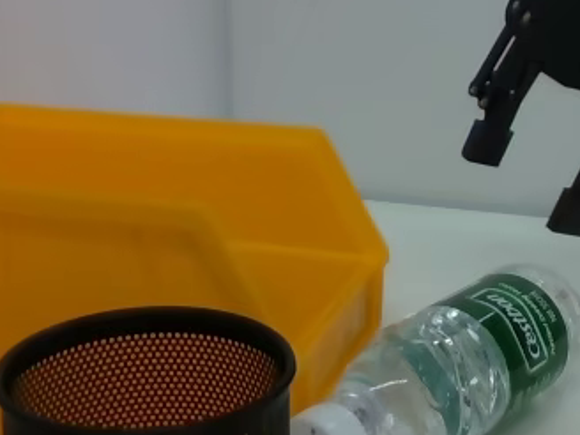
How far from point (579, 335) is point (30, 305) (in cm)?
24.4

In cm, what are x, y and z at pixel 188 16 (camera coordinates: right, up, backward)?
(-7.2, 14.3, -78.0)

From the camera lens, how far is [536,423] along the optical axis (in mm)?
475

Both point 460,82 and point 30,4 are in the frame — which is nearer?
point 30,4

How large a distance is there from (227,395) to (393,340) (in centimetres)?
12.3

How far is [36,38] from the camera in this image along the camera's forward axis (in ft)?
1.987

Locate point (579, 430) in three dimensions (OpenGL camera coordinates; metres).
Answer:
(0.128, -0.094, -0.467)

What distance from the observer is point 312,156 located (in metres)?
0.509

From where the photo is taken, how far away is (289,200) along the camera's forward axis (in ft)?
1.701

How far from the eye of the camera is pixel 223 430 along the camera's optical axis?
0.269 metres

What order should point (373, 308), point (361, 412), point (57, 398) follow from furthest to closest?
point (373, 308), point (361, 412), point (57, 398)

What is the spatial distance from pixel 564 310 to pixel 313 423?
6.08 inches

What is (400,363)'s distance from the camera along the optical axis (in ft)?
1.389

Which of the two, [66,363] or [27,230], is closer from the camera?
[66,363]

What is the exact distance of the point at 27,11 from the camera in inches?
23.46

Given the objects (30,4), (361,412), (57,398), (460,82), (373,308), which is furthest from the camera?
(460,82)

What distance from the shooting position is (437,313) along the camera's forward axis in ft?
1.474

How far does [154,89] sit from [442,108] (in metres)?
0.210

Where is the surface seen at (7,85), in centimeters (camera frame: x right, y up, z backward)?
(-14.8, 6.9, -58.5)

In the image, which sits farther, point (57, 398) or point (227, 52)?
point (227, 52)

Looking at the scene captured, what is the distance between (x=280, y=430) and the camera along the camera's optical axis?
290 mm

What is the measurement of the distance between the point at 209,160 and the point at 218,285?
5.30 inches

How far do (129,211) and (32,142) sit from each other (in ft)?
0.553
